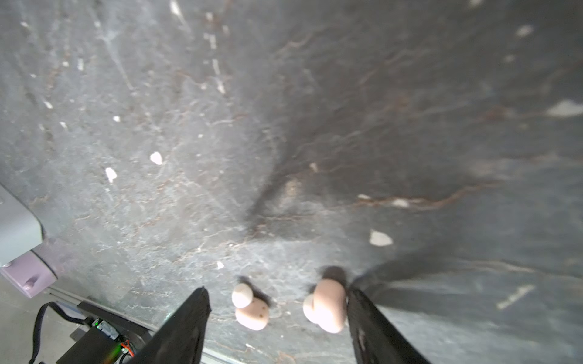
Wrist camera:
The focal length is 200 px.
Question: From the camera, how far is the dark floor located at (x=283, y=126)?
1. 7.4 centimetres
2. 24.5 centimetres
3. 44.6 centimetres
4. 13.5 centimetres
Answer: 1.

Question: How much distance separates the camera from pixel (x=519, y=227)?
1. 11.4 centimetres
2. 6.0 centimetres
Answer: 2.

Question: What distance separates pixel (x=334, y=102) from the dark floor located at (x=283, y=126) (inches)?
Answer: 0.8 inches.

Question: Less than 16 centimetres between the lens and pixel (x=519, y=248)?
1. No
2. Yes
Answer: 2.

